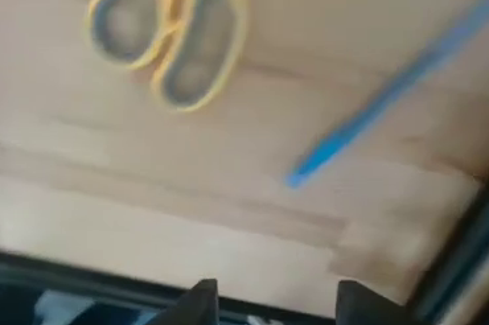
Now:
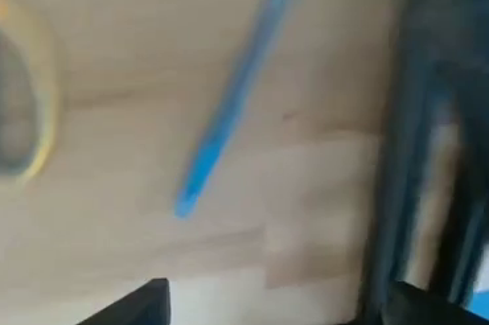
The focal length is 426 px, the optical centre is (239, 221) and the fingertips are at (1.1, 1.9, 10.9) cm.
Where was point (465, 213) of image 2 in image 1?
out of view
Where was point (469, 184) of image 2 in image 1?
out of view
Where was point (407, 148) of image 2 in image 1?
out of view
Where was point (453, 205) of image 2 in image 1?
out of view
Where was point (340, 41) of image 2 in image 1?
[486, 93]
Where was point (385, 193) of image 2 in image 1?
[464, 234]
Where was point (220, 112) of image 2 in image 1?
[359, 114]
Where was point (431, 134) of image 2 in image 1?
out of view
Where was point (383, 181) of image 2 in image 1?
[467, 224]
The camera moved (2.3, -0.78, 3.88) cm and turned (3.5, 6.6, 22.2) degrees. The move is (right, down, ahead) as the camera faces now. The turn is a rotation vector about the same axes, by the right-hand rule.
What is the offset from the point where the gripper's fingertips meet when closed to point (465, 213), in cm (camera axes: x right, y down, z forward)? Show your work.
Same point in image 1: out of view, so can't triangulate
Estimated depth ≈ 23.7 cm
Right of the camera ≈ 12.8 cm
Down from the camera ≈ -0.5 cm
From the fingertips = (right, down, depth) - fingertips = (12.8, -0.5, 23.7) - (1.1, 1.9, 10.9) = (11.7, -2.4, 12.8) cm
Between the fingers? no
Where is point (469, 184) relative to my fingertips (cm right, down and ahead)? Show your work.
Same point in image 1: out of view, so can't triangulate
Estimated depth ≈ 22.9 cm
Right of the camera = (x - centre x) * depth / focal length = (469 - 239) * 22.9 / 426 = 12.4 cm
Down from the camera = (y - centre y) * depth / focal length = (184 - 221) * 22.9 / 426 = -2.0 cm
From the fingertips = (right, down, depth) - fingertips = (12.4, -2.0, 22.9) - (1.1, 1.9, 10.9) = (11.3, -3.9, 12.0) cm
Between the fingers? no
